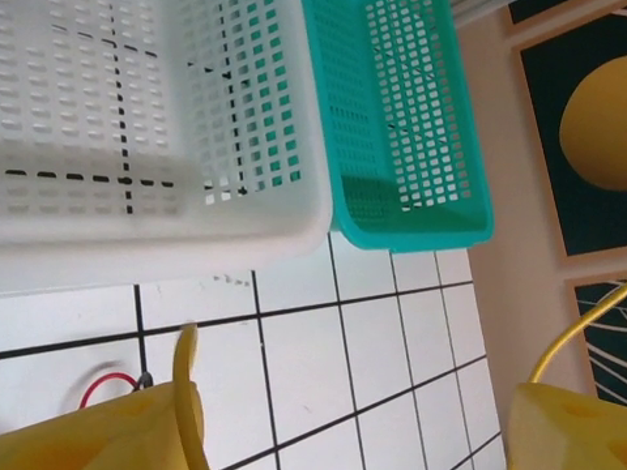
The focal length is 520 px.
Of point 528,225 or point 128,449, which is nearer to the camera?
point 128,449

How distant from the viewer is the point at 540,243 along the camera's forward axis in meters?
0.72

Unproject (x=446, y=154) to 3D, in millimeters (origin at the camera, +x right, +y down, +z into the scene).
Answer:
(143, -87, 546)

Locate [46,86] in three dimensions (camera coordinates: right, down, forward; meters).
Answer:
(-0.160, -0.089, 0.315)

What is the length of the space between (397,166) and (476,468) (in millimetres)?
371

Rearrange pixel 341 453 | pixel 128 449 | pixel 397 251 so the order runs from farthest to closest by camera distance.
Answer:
1. pixel 341 453
2. pixel 397 251
3. pixel 128 449

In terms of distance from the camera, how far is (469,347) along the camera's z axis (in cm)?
65.8

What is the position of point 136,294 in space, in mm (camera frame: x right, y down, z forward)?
(-112, 38, 338)

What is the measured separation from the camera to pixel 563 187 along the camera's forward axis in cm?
69.7

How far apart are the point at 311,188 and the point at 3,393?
198mm

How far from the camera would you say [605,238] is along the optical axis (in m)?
0.66

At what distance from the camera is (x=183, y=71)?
0.38 meters

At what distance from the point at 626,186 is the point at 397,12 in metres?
0.37

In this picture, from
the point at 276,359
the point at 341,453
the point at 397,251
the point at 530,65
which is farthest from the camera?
the point at 530,65

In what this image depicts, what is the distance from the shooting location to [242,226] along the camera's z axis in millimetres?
346

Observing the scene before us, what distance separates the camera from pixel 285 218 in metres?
0.32

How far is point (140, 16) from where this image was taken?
0.37 meters

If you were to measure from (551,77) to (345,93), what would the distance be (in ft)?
1.15

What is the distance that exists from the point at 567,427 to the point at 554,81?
744 millimetres

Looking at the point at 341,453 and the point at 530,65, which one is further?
the point at 530,65

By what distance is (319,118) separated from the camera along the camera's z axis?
0.34 metres

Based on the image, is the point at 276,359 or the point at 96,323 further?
the point at 276,359

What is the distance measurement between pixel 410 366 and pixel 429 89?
302 millimetres
